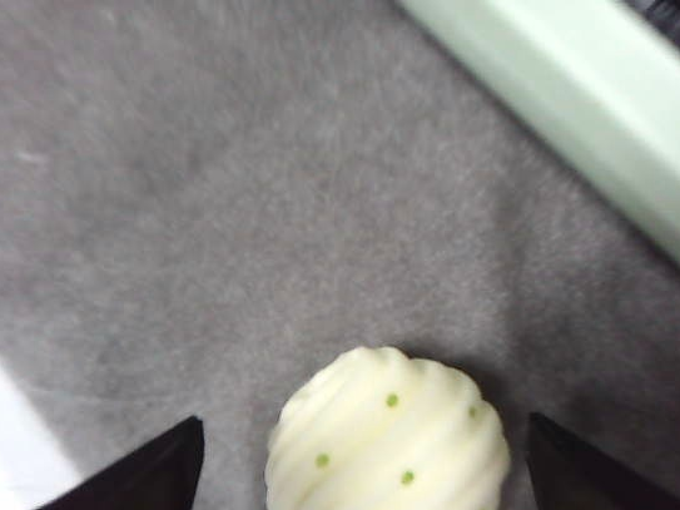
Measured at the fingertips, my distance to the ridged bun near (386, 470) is 1.0 cm.
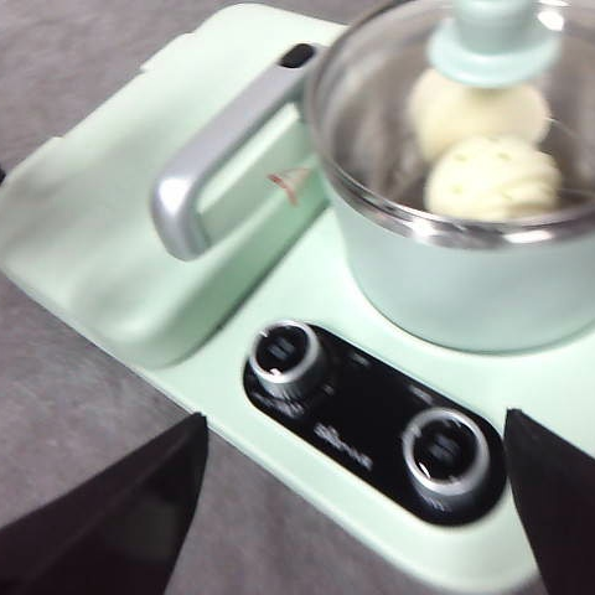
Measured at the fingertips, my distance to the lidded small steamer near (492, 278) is 10.9 cm.
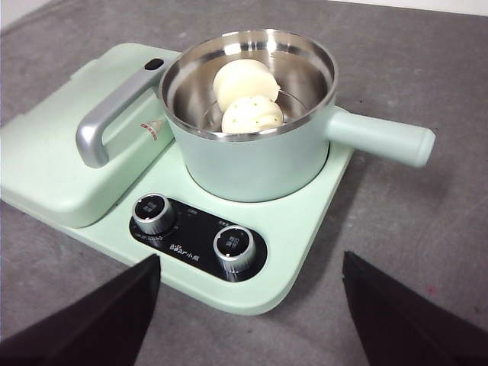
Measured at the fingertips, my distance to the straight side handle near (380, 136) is 19.1 cm.
